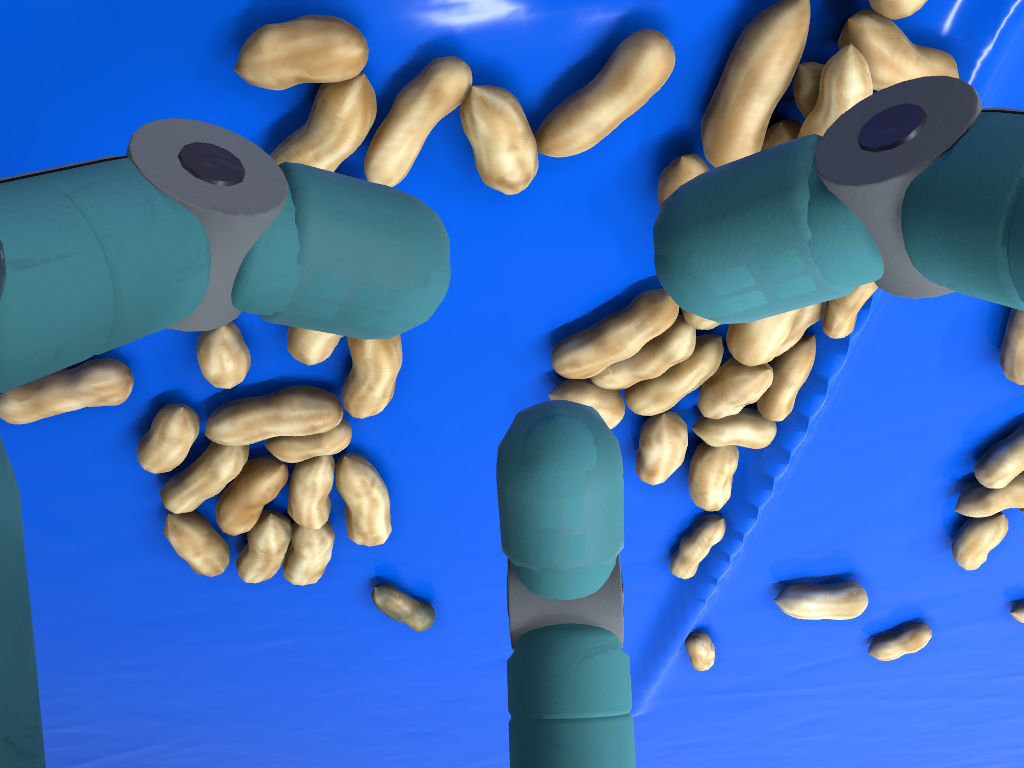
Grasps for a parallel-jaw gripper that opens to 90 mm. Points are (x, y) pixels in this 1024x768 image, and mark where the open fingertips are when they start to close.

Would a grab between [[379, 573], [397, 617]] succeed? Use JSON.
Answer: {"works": true}

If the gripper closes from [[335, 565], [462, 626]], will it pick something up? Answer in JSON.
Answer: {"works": true}

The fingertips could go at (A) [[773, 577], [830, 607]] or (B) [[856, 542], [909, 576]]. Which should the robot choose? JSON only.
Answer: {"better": "A", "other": "misses"}

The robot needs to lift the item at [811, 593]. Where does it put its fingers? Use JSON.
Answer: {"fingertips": [[727, 592], [903, 589]]}

